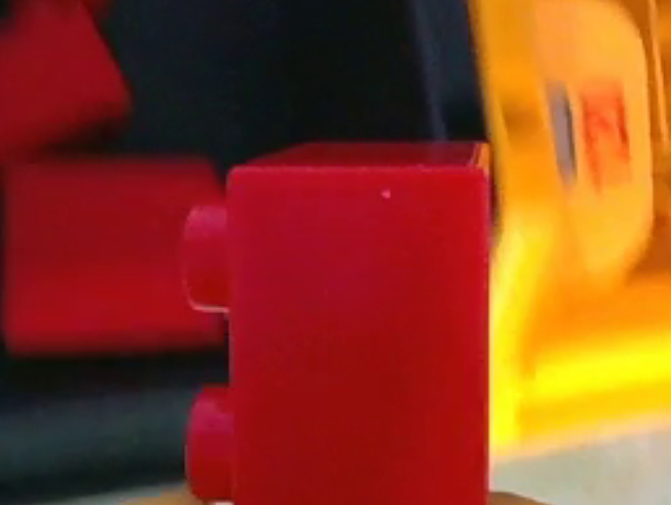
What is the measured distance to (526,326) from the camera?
0.600 ft

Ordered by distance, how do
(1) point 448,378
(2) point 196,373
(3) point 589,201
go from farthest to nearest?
(3) point 589,201 > (2) point 196,373 > (1) point 448,378

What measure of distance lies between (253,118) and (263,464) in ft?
0.522

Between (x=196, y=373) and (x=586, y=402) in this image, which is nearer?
(x=196, y=373)

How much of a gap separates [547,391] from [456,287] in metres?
0.133

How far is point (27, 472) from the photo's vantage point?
0.569 ft

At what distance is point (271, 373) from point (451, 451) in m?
0.014

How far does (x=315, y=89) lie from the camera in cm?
20.7

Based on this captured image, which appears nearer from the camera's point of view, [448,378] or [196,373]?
[448,378]

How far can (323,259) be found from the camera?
0.071 m

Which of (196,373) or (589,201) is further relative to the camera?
(589,201)

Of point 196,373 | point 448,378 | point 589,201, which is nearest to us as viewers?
point 448,378

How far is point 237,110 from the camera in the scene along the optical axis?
22.5 centimetres

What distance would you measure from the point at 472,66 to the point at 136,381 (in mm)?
77

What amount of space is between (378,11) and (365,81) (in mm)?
14

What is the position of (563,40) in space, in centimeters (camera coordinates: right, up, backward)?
(4.5, 4.2, -20.1)

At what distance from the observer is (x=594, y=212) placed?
0.199 m

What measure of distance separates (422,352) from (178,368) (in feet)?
0.375

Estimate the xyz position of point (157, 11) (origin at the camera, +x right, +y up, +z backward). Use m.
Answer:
(-0.039, 0.053, -0.223)

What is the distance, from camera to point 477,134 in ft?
0.519

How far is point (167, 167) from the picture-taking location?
19.0cm

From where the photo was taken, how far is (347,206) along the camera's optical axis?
70 millimetres

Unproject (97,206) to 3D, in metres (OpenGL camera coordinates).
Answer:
(-0.043, 0.008, -0.185)
